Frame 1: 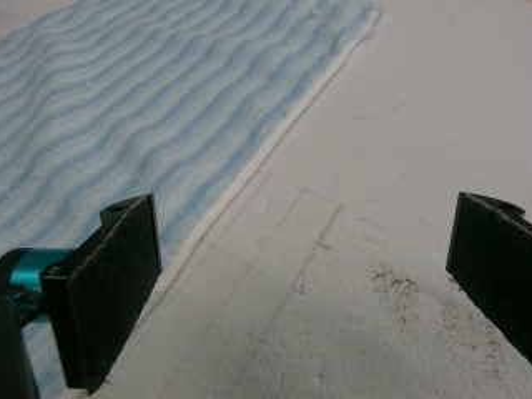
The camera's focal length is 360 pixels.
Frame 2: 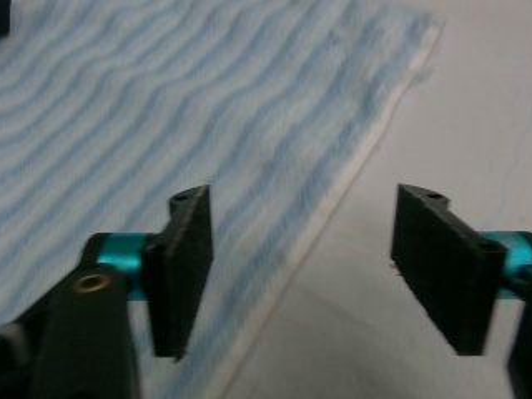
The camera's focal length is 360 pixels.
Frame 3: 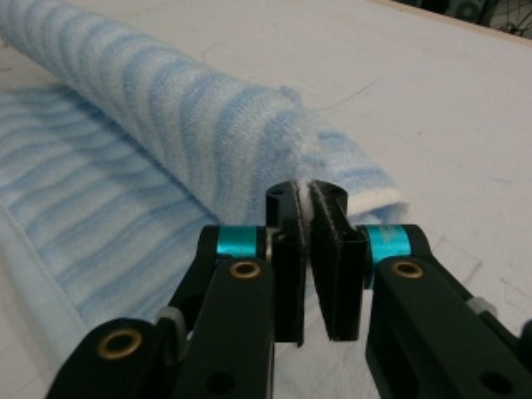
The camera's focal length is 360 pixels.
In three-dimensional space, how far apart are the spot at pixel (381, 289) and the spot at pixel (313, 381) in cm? About 8.8cm.
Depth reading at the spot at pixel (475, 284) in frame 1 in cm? About 8.9cm.
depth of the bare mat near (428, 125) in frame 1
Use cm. About 19.9cm.
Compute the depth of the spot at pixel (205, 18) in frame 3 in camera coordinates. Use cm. About 38.1cm.
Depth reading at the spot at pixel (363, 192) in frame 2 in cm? About 14.1cm.
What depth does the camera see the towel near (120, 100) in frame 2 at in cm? About 19.1cm.
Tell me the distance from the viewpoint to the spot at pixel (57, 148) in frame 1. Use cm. About 20.2cm.
